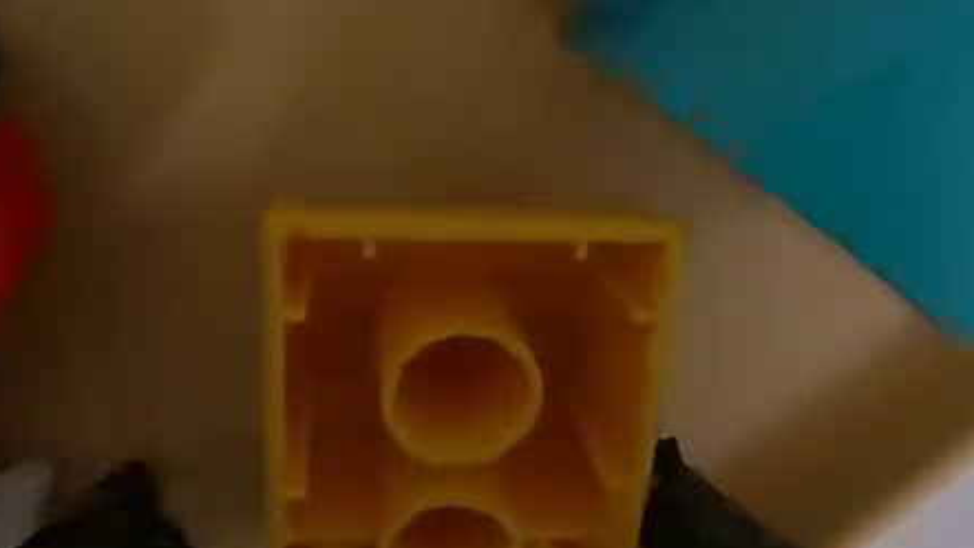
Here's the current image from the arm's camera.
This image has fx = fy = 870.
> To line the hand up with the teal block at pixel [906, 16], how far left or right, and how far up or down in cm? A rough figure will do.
right: 3cm, then up: 6cm
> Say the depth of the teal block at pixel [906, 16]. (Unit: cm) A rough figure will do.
6cm
